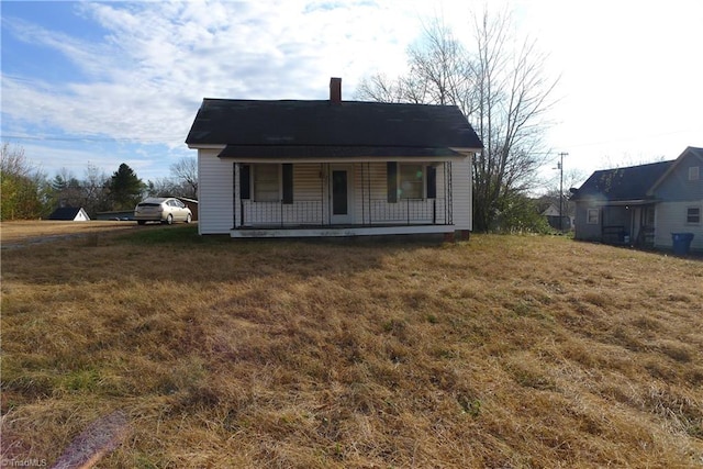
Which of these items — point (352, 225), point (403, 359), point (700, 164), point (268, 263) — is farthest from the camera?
point (700, 164)

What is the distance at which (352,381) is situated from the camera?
3.66 metres

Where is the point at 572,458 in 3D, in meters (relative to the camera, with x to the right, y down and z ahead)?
(1.53, 1.55, 2.73)

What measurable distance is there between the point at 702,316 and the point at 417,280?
4.14 meters

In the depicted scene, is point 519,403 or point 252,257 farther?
point 252,257

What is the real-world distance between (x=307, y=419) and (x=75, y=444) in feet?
5.29

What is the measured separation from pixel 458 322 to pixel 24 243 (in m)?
12.4

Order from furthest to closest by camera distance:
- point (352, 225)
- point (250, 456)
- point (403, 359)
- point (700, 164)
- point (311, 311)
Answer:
point (700, 164)
point (352, 225)
point (311, 311)
point (403, 359)
point (250, 456)

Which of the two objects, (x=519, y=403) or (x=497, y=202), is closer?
(x=519, y=403)

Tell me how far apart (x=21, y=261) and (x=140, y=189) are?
52.0 meters

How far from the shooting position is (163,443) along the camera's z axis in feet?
9.09

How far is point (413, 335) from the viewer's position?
15.1ft

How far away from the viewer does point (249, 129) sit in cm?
1370

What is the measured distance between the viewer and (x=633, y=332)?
16.4 ft

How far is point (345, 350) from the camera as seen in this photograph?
4250 mm

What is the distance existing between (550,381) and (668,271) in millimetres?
8232

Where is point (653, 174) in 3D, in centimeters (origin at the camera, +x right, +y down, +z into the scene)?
(1913, -383, 2500)

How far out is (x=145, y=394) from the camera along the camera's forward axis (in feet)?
11.0

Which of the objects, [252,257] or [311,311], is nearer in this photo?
[311,311]

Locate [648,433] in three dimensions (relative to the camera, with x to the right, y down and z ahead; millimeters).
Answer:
(2280, 1526, 3023)

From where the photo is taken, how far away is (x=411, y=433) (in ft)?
9.70

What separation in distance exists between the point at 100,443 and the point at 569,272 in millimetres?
8352

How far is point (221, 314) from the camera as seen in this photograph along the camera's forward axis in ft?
16.5
